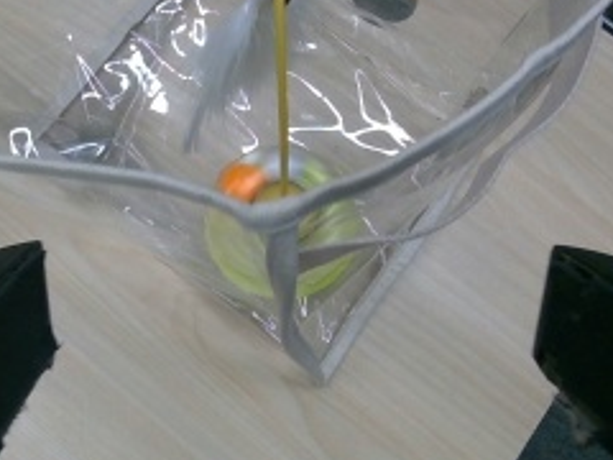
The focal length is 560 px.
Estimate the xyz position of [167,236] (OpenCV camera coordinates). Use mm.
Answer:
(-90, 4, 349)

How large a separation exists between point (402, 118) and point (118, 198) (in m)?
0.199

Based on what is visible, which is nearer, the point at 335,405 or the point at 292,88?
the point at 335,405

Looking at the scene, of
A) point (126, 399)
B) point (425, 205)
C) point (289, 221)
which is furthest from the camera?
point (425, 205)

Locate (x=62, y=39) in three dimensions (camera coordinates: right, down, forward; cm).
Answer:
(-16.7, -13.1, 36.3)

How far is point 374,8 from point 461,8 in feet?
0.212

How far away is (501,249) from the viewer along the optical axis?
0.386 metres

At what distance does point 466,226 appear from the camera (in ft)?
1.265

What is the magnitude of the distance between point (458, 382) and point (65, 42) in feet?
1.127

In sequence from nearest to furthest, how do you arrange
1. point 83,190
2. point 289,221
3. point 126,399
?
point 289,221
point 126,399
point 83,190

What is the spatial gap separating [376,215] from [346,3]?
0.157 m

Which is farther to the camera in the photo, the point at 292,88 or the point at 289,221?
the point at 292,88

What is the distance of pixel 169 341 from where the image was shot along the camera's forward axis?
1.101 ft

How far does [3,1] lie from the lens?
36.1 centimetres

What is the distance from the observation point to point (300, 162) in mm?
373

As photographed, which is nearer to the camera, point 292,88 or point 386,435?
point 386,435

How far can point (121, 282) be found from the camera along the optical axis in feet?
1.108

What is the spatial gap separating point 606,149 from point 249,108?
9.97 inches

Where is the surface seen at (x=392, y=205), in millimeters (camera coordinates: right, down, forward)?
(55, -16, 377)

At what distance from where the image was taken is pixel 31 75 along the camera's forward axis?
1.162 ft

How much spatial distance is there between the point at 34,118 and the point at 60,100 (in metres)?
0.021

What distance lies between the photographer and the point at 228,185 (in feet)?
1.174

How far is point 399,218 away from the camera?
14.78 inches
